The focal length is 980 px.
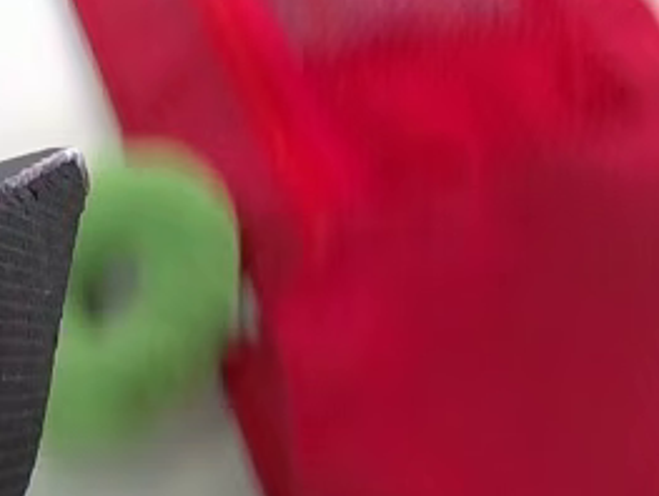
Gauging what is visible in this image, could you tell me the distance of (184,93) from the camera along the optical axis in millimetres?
273

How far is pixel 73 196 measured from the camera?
101 millimetres

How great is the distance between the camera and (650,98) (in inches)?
11.46

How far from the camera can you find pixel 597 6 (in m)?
0.32

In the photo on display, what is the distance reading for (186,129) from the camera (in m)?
0.27

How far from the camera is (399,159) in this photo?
267 mm

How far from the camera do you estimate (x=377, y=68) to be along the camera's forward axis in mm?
289

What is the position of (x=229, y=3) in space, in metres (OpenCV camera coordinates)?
(-0.031, -0.076, 0.296)

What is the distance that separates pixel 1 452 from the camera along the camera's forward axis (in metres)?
0.08

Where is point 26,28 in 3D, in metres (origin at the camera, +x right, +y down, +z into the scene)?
(-0.091, -0.066, 0.285)

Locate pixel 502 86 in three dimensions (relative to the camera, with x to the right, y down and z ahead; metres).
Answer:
(0.051, -0.048, 0.290)

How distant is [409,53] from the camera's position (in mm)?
294
